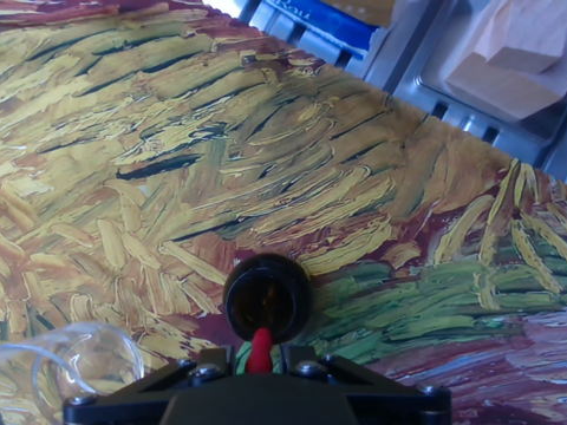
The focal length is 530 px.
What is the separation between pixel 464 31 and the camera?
0.394 metres

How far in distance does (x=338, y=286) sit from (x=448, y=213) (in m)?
0.095

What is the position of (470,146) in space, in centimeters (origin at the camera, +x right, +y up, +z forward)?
(13.5, 4.7, 38.9)

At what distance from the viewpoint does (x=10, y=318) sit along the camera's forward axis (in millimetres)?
392

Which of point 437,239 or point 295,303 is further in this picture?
point 437,239

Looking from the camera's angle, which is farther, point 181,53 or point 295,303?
point 181,53

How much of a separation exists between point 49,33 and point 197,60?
0.380 feet

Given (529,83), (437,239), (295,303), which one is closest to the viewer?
(295,303)

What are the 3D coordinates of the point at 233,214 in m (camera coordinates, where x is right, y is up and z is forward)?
(-0.037, -0.001, 0.392)

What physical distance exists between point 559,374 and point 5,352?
0.395 meters

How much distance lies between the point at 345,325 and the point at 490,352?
0.336 feet

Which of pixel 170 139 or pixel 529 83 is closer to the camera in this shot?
pixel 529 83

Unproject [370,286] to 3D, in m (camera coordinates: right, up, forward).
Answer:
(0.062, -0.053, 0.387)

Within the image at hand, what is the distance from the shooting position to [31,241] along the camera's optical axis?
1.293 feet

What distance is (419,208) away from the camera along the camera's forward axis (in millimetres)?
388

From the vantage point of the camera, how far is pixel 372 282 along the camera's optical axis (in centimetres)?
38.7

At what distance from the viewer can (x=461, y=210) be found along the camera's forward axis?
38.7cm

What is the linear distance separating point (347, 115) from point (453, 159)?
0.082 meters

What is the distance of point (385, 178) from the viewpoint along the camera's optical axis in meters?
0.390

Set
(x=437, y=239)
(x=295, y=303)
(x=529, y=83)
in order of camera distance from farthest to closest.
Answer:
(x=437, y=239), (x=529, y=83), (x=295, y=303)

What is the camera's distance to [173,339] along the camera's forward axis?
1.274ft

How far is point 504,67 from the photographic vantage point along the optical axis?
31.5 centimetres

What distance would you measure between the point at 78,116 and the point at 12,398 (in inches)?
8.40
